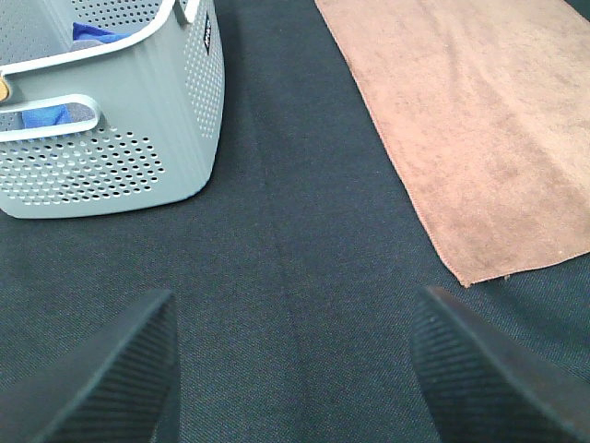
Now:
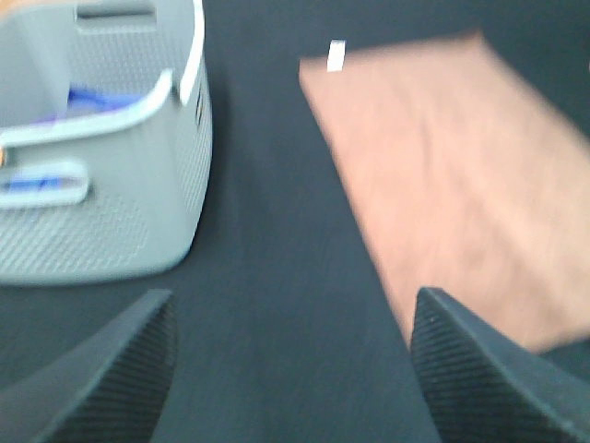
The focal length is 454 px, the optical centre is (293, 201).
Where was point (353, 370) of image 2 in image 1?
[380, 290]
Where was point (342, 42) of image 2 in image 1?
out of view
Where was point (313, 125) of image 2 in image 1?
[330, 47]
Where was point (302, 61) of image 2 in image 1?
out of view
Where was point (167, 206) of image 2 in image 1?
[181, 134]
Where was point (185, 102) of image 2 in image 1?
[192, 20]
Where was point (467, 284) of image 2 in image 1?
[499, 201]
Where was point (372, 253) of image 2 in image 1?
[397, 175]
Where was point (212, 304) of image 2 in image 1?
[235, 233]
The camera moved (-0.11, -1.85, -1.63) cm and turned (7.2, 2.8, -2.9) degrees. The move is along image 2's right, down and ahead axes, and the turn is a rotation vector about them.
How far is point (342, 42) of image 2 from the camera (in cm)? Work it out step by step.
Match in image 1: out of view, so can't triangulate
Estimated depth ≈ 89.6 cm
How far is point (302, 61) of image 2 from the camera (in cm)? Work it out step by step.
Match in image 1: out of view, so can't triangulate
Estimated depth ≈ 84.2 cm
